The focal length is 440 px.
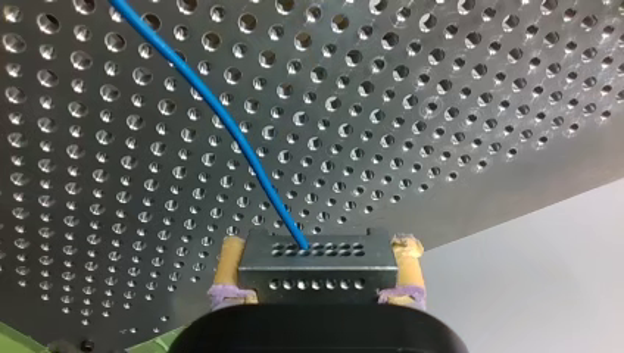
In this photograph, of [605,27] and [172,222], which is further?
[172,222]

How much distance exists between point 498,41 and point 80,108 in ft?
0.731

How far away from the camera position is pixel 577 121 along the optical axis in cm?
28.0

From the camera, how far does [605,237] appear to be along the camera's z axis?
0.454 metres

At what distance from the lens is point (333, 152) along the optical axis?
27.1 centimetres

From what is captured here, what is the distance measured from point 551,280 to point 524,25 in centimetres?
35.8

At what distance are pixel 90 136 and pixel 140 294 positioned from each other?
0.474 ft

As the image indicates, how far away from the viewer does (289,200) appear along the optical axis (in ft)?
0.958

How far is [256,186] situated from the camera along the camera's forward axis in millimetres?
280

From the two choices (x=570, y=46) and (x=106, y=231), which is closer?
(x=570, y=46)

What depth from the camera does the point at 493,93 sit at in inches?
10.13

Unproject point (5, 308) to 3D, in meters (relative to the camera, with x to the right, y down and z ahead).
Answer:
(-0.228, 0.088, 0.326)

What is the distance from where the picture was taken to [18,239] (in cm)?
28.3

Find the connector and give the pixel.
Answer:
(312, 269)

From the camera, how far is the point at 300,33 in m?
0.222

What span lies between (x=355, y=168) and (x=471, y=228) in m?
0.117

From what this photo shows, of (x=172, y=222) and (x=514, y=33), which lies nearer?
(x=514, y=33)

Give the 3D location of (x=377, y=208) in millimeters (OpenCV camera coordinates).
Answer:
(44, 13, 308)
